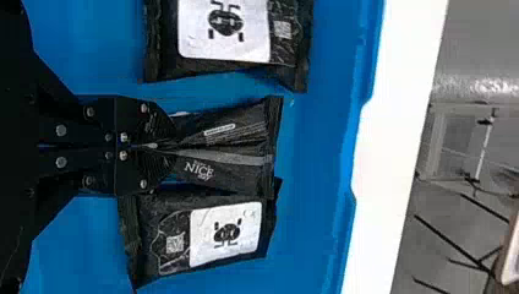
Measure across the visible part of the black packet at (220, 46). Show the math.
Actual span ≈ 12.8 cm
Edge pixels: (147, 46), (309, 46)
Apparent span = 309 - 147 = 162 px
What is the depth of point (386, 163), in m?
0.349
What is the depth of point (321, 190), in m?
0.251
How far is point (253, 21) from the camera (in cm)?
19.9
